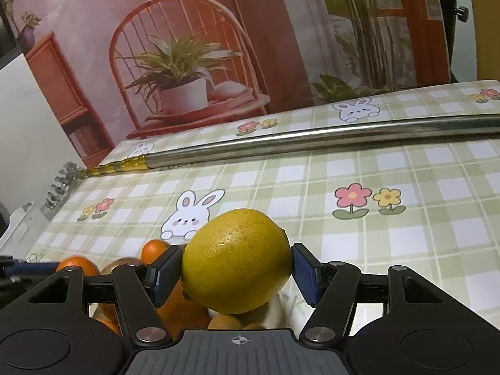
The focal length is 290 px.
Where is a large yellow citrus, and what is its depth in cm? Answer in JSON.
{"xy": [237, 260], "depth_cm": 12.0}
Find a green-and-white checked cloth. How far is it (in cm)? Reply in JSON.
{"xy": [475, 227], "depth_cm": 20.3}
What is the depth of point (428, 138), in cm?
32.2
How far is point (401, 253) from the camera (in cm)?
22.3
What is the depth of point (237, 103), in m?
0.765
